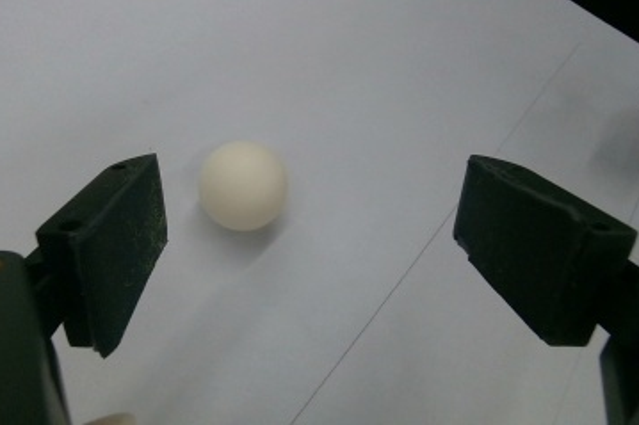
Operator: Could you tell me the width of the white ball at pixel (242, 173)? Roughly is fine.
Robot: approximately 4 centimetres
